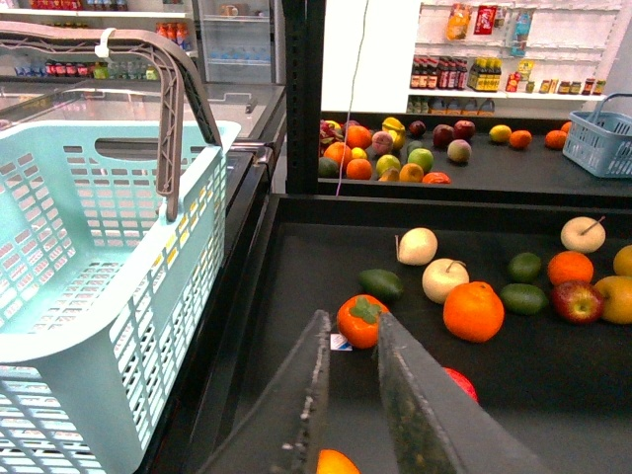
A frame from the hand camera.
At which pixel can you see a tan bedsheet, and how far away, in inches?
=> I can't answer that: there isn't a tan bedsheet in the photo.
How far away does the spot at pixel (503, 254) sit from the point where this was shot? A rough figure will do. Reply in plain English.
=> From the viewpoint of this photo, the spot at pixel (503, 254) is 35 inches away.
Guess how far the spot at pixel (32, 431) is from the lens. A rough figure will do. Reply in plain English.
=> Relative to the camera, the spot at pixel (32, 431) sits at a depth of 10 inches.
Which is the far one, the persimmon at (359, 333) or the spot at pixel (68, 291)? Reply in plain English.
=> Looking at the persimmon at (359, 333) and the spot at pixel (68, 291), the one further back is the persimmon at (359, 333).
